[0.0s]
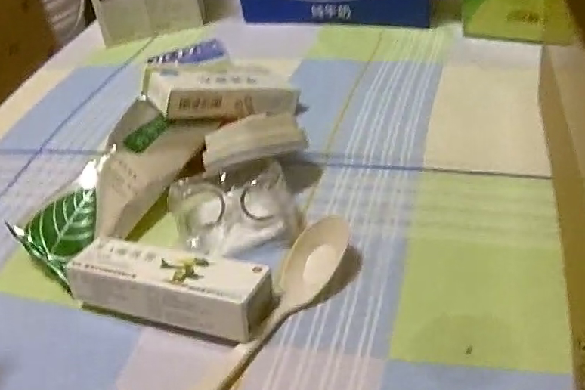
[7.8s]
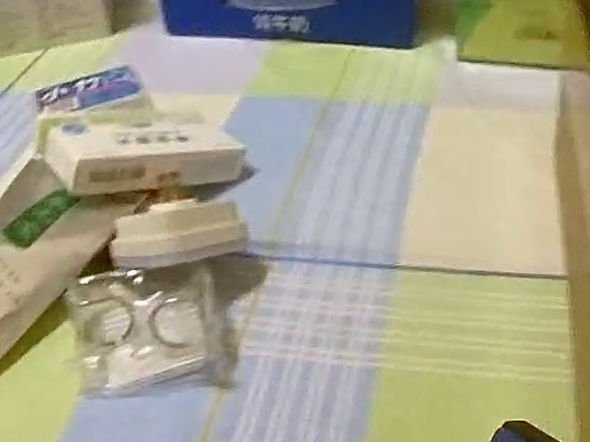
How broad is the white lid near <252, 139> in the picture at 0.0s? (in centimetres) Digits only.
3.2
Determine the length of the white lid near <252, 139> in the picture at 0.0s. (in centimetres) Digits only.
7.4
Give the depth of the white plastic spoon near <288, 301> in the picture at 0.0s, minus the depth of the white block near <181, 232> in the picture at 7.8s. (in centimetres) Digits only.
-7.5
